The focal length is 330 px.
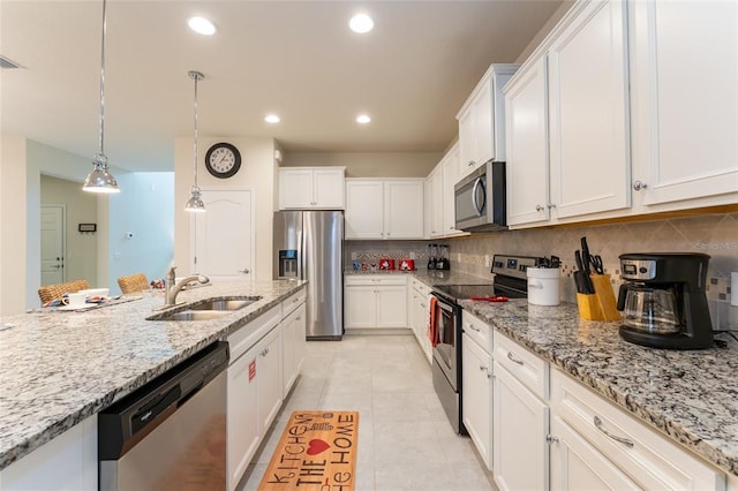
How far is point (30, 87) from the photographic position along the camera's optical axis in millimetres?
2986

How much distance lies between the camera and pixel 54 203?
6.06 metres

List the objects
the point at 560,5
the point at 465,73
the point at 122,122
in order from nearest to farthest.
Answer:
the point at 560,5
the point at 465,73
the point at 122,122

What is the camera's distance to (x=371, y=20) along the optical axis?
2.11 meters

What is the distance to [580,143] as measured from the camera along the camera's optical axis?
4.49 feet

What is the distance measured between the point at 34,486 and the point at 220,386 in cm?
72

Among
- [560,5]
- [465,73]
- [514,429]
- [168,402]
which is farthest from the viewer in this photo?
[465,73]

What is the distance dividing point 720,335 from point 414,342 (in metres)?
3.30

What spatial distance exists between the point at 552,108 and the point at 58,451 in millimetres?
2072

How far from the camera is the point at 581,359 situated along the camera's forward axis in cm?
97

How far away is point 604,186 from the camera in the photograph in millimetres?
1229

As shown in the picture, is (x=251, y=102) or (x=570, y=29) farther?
(x=251, y=102)

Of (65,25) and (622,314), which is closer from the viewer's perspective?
(622,314)

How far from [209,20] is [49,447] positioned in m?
2.39

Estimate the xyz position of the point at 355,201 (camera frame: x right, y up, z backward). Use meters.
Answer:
(-0.19, 0.64, -4.72)

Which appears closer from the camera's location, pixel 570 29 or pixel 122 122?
pixel 570 29

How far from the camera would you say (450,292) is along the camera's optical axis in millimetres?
2432

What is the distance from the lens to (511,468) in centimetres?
138

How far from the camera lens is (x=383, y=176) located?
5043mm

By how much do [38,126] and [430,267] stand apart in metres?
5.35

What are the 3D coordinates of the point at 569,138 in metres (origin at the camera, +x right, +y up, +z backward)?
(0.89, 0.47, -1.44)

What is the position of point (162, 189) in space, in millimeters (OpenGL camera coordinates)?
(-4807, 1299, -7551)

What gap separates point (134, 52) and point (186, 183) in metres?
2.06
